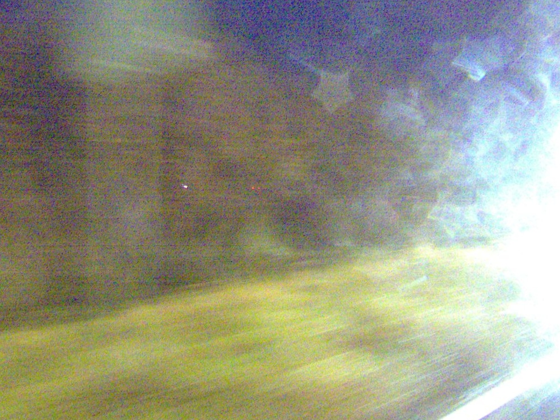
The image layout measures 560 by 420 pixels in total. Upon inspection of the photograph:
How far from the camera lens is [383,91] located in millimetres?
12666

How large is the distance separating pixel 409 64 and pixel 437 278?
7.74 m

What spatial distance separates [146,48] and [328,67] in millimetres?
11028

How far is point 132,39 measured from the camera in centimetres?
332

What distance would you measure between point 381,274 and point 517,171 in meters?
79.0

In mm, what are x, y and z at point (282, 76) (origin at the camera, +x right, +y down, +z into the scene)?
(32, -2754, 12050)

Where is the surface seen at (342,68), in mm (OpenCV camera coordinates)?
(1603, -3539, 14957)

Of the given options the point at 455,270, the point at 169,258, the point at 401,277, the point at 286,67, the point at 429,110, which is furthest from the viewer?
the point at 429,110

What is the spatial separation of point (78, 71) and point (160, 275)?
12.6ft

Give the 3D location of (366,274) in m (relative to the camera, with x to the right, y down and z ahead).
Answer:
(1.09, 0.80, 7.65)

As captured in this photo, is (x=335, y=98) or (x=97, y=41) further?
(x=335, y=98)

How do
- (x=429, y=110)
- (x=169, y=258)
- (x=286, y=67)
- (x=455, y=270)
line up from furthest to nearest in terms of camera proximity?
(x=429, y=110) → (x=286, y=67) → (x=169, y=258) → (x=455, y=270)

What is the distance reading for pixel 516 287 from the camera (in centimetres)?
754

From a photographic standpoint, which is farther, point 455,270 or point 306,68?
point 306,68

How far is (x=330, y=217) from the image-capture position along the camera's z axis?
15115mm

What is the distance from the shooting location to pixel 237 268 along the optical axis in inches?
411

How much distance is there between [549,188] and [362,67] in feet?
221

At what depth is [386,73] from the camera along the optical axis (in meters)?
13.0

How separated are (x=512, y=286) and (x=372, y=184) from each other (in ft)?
21.0

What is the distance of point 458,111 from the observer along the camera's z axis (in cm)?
1393

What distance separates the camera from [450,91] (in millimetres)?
14373

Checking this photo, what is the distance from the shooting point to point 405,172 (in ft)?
45.4
